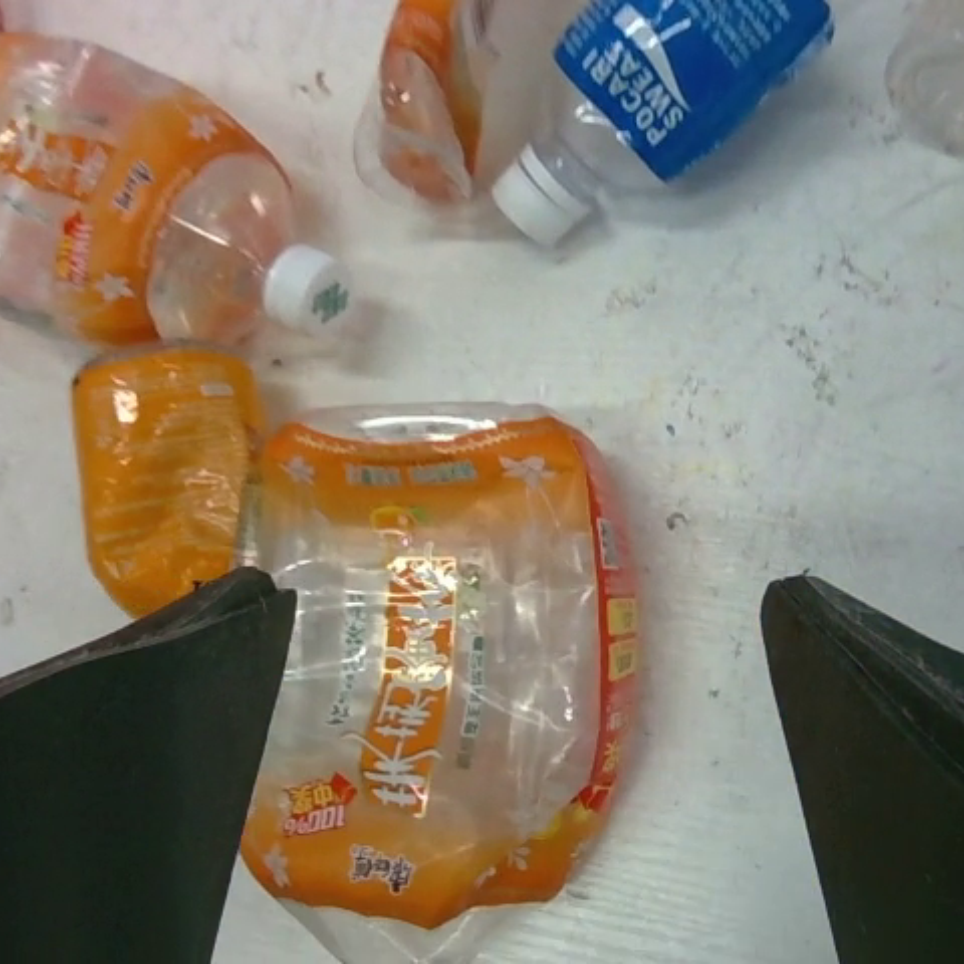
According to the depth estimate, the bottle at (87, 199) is 29.8 cm from the camera.
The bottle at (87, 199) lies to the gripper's left.
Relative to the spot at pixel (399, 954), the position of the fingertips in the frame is higher.
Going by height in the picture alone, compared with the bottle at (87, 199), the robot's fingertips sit lower.
